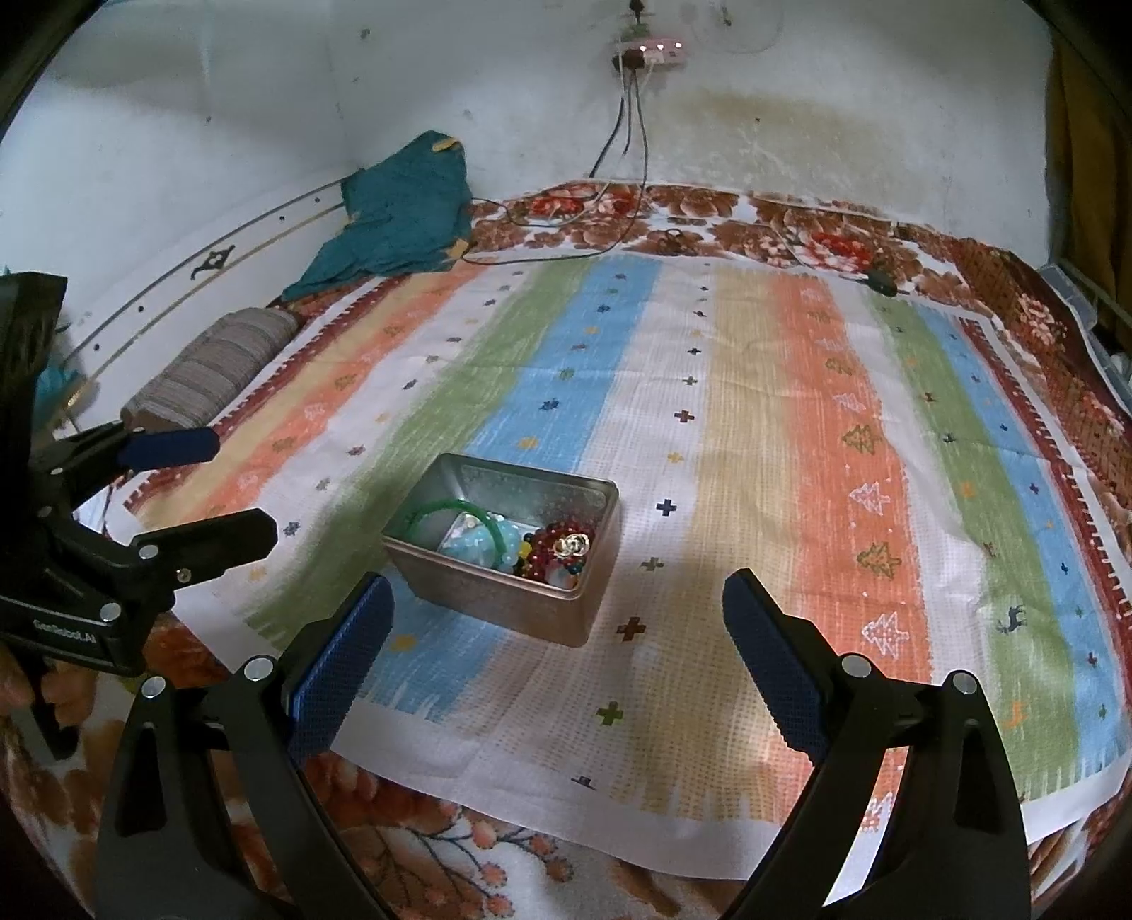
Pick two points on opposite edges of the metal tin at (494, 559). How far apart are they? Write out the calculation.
Actual size ≈ 11.2 cm
Opposite edges: (475, 616), (526, 466)
Size in pixels = √((526 - 475)² + (616 - 466)²) = 158 px
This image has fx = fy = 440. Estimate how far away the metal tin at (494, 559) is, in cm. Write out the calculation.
Depth = focal length · actual size / size in pixels = 440 · 11.2 / 158 = 31.2 cm
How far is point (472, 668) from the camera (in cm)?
24.8
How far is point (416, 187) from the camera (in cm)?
95.8
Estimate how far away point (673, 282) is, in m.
0.656
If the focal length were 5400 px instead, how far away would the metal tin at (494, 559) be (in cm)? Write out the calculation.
Depth = focal length · actual size / size in pixels = 5400 · 11.2 / 158 = 382.8 cm
